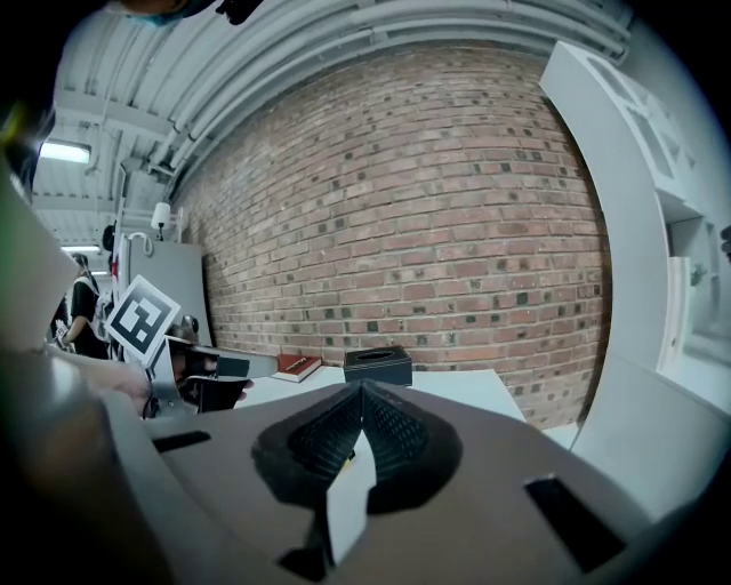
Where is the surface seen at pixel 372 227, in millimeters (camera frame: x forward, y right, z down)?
(596, 23, -237)

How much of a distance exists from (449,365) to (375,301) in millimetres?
351

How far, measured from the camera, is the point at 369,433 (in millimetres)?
94

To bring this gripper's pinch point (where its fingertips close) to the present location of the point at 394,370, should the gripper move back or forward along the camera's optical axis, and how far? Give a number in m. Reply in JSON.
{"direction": "forward", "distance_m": 0.367}

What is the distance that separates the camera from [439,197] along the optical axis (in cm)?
51.7

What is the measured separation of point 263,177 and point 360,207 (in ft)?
2.069

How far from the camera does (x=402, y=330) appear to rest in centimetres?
59.5

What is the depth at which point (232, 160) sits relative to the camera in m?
0.842

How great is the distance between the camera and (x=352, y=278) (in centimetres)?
63.7

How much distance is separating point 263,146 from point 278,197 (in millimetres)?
436

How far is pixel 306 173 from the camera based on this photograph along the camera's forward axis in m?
0.662

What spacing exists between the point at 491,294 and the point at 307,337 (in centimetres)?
73.0

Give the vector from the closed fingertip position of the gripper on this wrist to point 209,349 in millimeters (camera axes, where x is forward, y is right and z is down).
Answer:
(25, -148, 2)

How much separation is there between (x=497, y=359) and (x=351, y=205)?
772 mm

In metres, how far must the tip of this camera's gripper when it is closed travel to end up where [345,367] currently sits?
0.402

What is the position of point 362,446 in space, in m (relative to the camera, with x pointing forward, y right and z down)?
(0.287, -0.008, 0.313)

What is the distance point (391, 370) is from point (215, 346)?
1.315 m

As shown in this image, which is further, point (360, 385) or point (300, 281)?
point (300, 281)

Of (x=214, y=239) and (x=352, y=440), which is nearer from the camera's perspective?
(x=352, y=440)

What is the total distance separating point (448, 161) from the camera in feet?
1.611

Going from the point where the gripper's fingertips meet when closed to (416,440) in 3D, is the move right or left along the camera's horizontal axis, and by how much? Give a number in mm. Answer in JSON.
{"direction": "right", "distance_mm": 28}

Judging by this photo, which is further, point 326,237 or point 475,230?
point 326,237

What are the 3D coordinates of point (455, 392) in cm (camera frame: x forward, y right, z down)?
(41.4, 24.8, 27.6)

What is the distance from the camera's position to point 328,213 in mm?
645

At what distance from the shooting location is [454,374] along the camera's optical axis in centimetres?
50.7

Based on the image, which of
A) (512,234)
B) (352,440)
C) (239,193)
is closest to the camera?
(352,440)

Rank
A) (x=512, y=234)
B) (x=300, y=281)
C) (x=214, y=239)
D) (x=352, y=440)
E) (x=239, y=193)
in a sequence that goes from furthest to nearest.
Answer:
(x=214, y=239) → (x=239, y=193) → (x=300, y=281) → (x=512, y=234) → (x=352, y=440)
